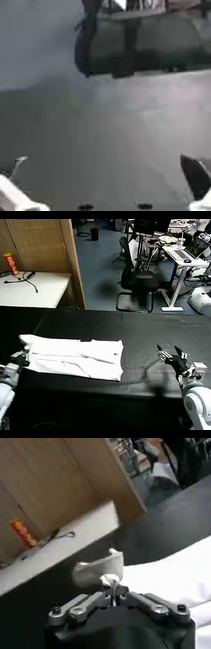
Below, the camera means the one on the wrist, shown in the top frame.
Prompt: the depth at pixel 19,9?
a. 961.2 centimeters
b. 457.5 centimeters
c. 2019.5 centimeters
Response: b

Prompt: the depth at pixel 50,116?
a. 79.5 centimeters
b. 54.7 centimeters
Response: b

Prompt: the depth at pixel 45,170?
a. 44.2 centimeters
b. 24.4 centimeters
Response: a

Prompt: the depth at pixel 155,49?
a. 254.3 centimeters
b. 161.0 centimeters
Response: b

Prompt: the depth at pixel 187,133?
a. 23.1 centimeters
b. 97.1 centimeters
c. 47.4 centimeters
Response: c

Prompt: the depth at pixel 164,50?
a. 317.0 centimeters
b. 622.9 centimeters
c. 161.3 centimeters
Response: c

